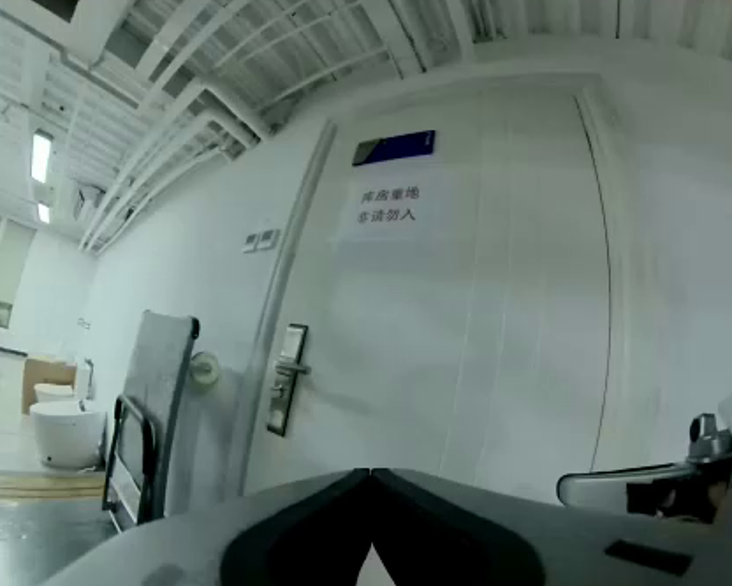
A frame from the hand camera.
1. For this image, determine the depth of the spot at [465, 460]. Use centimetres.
45.7 centimetres
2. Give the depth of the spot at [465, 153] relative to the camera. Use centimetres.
73.0 centimetres
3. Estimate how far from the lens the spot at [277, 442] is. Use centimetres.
66.3 centimetres
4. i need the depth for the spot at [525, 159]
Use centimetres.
64.7 centimetres
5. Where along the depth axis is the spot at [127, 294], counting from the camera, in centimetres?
197.8 centimetres
